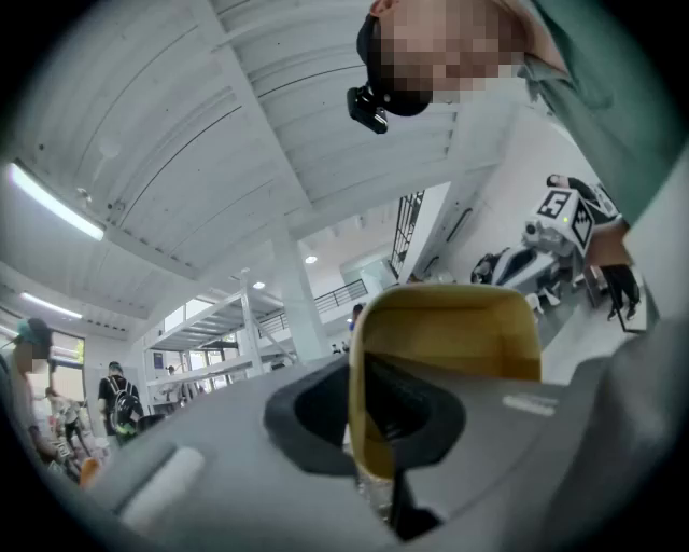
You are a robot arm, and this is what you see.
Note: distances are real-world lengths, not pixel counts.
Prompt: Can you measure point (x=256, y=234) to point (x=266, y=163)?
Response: 0.88 m

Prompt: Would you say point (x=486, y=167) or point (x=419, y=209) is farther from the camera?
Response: point (x=419, y=209)

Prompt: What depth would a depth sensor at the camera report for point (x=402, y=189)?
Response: 1.80 m

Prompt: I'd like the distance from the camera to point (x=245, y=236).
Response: 1.83 m

